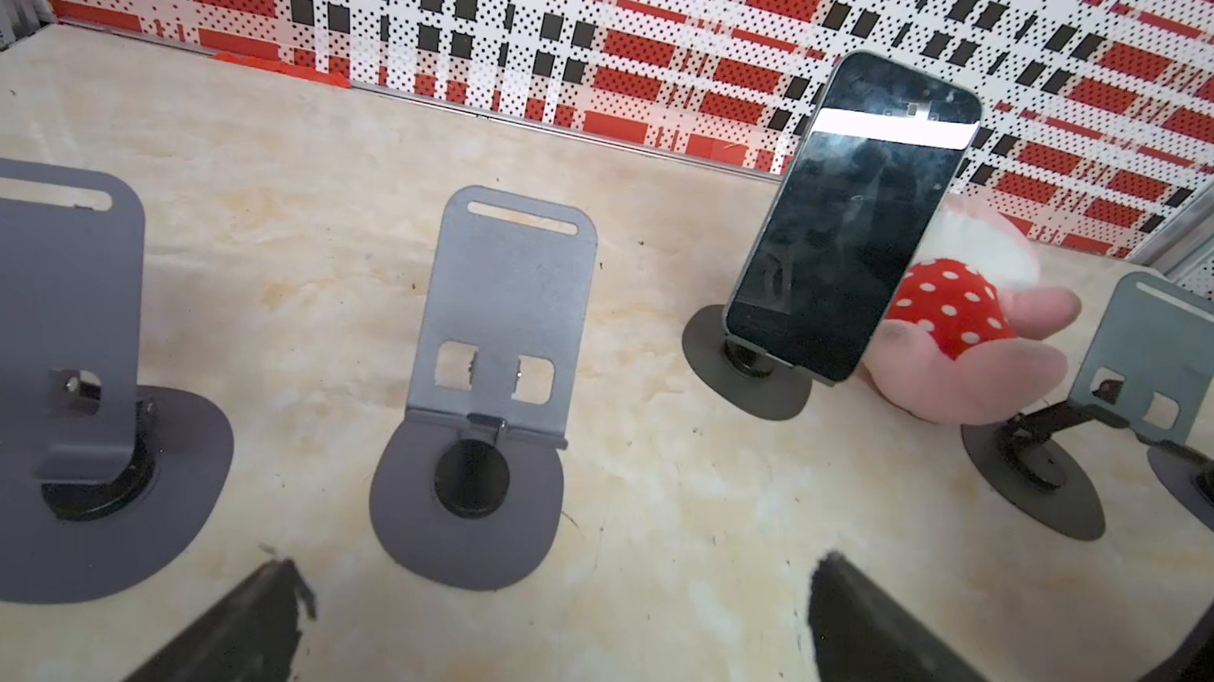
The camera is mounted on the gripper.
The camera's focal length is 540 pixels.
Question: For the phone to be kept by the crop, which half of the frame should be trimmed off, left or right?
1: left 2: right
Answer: 1: left

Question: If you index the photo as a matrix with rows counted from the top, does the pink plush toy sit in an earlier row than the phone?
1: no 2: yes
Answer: 1: no

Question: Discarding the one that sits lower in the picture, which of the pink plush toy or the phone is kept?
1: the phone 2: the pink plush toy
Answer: 1: the phone

